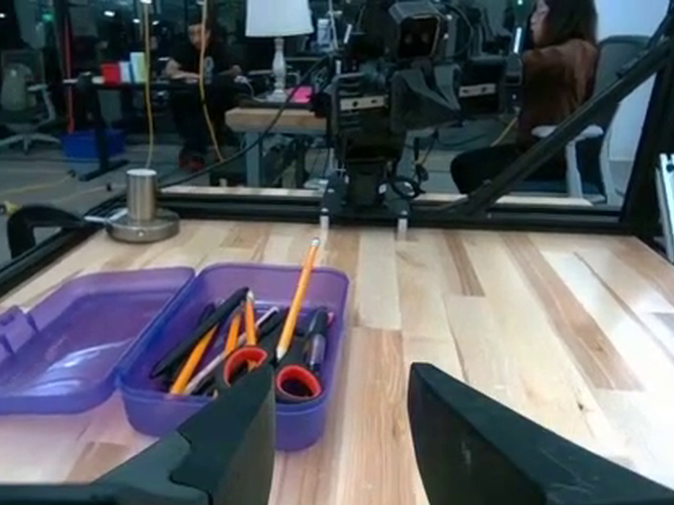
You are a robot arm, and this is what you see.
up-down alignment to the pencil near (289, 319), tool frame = 101 millimeters down
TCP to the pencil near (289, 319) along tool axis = 285 millimeters
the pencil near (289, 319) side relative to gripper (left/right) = left
